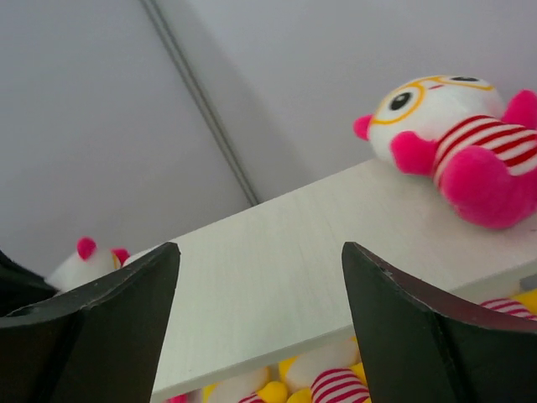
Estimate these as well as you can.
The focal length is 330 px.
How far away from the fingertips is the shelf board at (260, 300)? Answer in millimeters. 159 mm
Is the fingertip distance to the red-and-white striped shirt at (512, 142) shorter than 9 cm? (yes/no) no
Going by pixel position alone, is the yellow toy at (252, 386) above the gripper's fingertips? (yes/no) no
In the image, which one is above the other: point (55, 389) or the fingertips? the fingertips
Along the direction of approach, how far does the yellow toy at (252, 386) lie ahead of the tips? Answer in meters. 0.019 m
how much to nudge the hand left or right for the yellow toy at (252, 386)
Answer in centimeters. 1.8 cm left
